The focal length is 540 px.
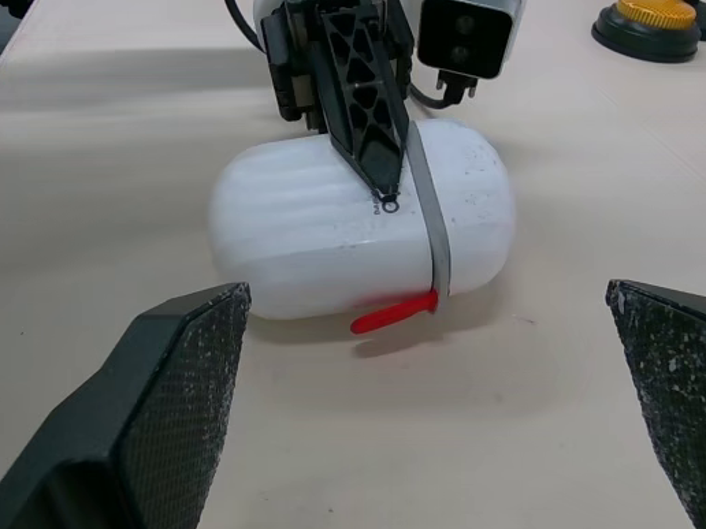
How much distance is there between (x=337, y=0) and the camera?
0.671ft

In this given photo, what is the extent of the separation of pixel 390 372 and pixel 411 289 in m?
0.031

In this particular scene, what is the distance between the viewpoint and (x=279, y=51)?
0.696 ft

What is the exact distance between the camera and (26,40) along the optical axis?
0.393m

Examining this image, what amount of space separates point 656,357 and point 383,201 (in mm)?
110

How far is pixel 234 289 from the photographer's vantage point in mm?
97

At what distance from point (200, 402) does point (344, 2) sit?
0.581 ft

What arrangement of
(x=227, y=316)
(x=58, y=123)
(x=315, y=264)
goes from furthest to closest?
1. (x=58, y=123)
2. (x=315, y=264)
3. (x=227, y=316)

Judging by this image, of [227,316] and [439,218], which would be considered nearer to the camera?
[227,316]

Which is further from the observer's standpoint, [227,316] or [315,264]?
[315,264]

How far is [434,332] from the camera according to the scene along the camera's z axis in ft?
0.674

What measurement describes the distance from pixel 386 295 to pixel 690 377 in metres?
0.119

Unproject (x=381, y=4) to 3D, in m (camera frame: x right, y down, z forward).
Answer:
(0.011, -0.104, 0.213)

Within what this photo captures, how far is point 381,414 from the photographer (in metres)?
0.180

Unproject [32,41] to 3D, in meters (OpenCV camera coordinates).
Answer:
(-0.231, -0.160, 0.391)

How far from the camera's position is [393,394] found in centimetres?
18.6

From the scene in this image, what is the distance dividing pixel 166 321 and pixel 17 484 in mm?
26

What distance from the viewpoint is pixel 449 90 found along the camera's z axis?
26.5 centimetres

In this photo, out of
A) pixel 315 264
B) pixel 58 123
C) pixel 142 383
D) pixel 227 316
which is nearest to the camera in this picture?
pixel 142 383

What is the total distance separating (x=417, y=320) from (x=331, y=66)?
10.1 cm

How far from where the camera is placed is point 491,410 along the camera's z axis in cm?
18.1

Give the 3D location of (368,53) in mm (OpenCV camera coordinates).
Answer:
(6, -76, 193)

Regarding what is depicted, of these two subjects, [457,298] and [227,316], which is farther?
[457,298]
